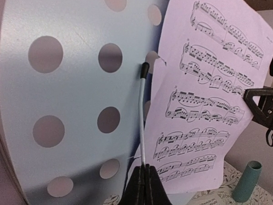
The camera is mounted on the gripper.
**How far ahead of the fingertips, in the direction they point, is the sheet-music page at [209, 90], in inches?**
3.5 inches

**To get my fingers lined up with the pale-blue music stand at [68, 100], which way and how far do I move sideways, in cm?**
4.5 centimetres to the left

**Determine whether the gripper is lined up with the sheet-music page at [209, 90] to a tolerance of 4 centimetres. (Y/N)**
N

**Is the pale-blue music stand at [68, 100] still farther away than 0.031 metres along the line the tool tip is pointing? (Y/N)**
N

